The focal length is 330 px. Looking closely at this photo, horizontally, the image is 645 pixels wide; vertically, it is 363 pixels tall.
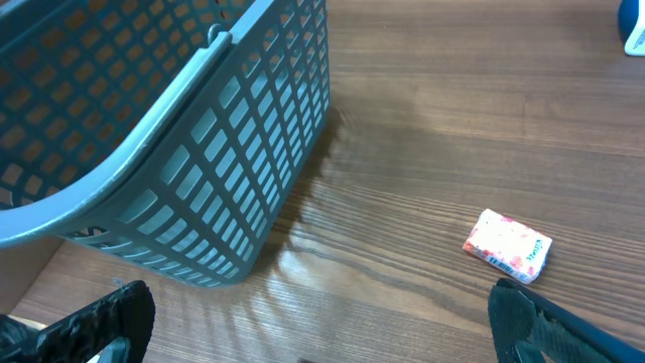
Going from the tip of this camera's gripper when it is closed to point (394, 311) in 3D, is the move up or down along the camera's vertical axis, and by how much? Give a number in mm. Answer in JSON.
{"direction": "down", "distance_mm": 112}

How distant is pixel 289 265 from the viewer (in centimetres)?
42.1

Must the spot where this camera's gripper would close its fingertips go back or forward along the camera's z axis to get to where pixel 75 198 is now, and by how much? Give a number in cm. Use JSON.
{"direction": "forward", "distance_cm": 6.8}

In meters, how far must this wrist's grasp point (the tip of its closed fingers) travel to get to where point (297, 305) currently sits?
0.319

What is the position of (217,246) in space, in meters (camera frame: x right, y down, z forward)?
(-0.101, 0.060, 0.309)

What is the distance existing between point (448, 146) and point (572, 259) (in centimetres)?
20.6

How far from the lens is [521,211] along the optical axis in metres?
0.409

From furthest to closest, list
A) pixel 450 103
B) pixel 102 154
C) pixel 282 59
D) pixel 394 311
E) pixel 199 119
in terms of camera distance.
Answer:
pixel 450 103 → pixel 102 154 → pixel 394 311 → pixel 282 59 → pixel 199 119

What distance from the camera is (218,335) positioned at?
38.9 cm

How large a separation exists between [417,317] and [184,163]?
0.292 m

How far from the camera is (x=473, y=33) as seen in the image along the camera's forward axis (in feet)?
2.029

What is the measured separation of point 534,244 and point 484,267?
5.9 centimetres

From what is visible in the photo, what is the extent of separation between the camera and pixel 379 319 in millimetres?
368

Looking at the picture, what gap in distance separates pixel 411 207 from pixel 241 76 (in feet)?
0.925

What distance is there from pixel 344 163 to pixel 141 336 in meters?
0.423

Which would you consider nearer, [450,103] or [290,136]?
[290,136]

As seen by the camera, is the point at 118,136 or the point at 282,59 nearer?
the point at 282,59

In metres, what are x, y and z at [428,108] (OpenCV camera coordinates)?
(0.170, -0.120, 0.530)

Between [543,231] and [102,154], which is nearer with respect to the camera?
[543,231]

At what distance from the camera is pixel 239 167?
11.72 inches

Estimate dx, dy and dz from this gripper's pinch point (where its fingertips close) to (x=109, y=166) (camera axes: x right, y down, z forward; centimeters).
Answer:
(-11.0, -4.2, 7.3)

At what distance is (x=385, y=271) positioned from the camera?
396 mm

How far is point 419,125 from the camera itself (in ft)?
1.684

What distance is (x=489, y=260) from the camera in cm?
37.0

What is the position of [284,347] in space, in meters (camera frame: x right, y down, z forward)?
(-0.044, 0.187, 0.369)

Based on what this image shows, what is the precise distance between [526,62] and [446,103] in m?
0.166

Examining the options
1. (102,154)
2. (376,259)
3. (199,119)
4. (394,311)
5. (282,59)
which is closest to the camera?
(199,119)
